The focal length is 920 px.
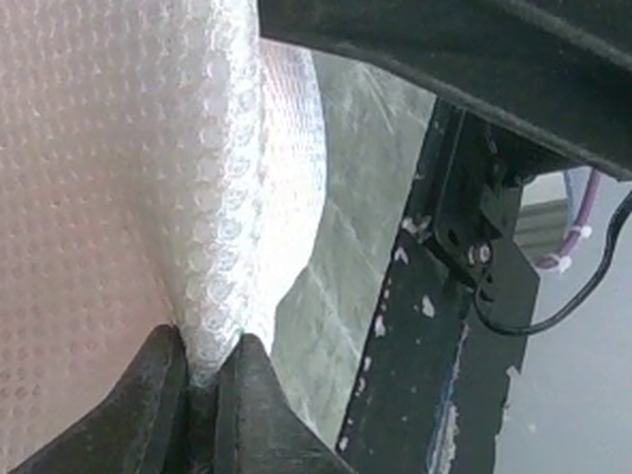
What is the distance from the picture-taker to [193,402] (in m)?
0.116

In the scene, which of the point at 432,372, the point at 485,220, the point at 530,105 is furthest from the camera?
the point at 485,220

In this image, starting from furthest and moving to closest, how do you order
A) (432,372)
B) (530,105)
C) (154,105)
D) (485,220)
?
1. (485,220)
2. (432,372)
3. (530,105)
4. (154,105)

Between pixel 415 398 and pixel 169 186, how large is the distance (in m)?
0.337

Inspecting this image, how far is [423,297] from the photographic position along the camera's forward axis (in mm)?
462

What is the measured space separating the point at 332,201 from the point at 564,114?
0.894 ft

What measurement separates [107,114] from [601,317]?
53.3cm

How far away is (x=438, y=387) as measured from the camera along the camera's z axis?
0.458 m

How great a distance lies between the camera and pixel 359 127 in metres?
0.445

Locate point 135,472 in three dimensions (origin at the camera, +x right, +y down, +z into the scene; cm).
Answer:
(-1.7, 2.2, 8.6)

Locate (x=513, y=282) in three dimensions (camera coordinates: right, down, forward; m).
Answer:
(0.109, 0.026, 0.522)

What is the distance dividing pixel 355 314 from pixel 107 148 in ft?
0.977

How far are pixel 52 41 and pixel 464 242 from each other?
369mm

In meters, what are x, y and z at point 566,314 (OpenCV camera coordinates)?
(0.150, 0.047, 0.567)

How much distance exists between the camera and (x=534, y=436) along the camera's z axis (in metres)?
0.522

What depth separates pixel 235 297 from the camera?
12.1cm

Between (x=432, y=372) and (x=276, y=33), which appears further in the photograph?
(x=432, y=372)

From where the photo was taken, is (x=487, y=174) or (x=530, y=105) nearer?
(x=530, y=105)

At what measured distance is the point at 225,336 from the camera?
123 mm

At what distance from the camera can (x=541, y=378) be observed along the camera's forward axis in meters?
0.538

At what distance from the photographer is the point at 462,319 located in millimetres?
483

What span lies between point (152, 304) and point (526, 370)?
0.420 m
